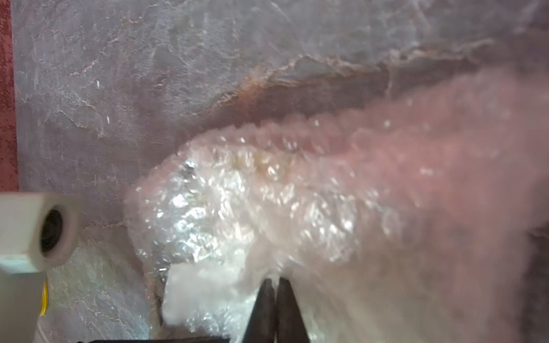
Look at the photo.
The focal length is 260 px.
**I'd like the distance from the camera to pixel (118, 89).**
19.2 cm

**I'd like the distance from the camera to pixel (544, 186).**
7.3 cm

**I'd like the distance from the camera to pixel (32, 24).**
27.5 cm

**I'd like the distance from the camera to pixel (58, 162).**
27.7 cm

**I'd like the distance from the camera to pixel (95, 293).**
26.5 cm

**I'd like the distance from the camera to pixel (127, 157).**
19.7 cm

